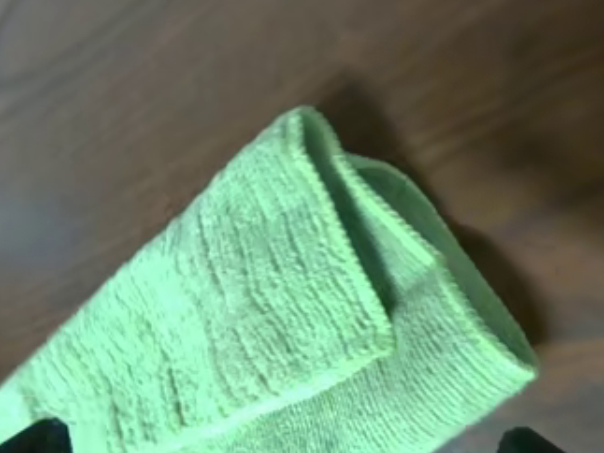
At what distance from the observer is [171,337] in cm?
22.2

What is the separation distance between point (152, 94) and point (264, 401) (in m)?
0.144

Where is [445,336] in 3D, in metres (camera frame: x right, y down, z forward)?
(0.038, 0.029, 0.159)

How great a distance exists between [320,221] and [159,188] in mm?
100

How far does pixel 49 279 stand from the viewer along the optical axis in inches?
11.41

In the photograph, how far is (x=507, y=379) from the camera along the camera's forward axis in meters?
0.152

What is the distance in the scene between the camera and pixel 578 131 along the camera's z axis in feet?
0.543

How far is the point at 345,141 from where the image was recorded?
206 millimetres

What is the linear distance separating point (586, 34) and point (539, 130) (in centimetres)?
2.8

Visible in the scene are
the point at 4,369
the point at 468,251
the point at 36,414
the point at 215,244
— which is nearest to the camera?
the point at 468,251

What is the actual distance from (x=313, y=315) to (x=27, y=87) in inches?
8.99

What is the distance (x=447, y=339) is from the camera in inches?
6.25

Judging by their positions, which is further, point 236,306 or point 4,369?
point 4,369

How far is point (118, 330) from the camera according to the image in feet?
0.768

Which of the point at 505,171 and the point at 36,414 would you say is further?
the point at 36,414

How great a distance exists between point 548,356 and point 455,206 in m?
0.049

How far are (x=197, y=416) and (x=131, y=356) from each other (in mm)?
40

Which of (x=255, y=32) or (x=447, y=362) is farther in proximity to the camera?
(x=255, y=32)

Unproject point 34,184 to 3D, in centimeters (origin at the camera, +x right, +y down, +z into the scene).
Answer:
(-13.7, -2.2, 30.6)

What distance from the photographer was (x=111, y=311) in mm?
235

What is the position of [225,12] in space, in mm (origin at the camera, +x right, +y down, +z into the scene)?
(-31, -86, 245)

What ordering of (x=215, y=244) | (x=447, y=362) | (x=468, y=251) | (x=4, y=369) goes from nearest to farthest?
(x=447, y=362)
(x=468, y=251)
(x=215, y=244)
(x=4, y=369)

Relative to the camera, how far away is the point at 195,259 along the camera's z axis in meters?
0.208
